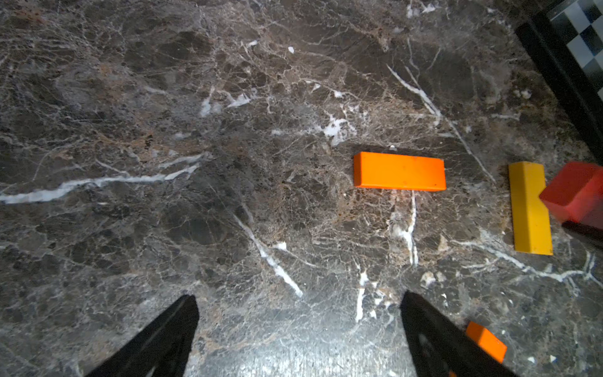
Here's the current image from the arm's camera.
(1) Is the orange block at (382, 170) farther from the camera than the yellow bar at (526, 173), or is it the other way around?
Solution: yellow bar
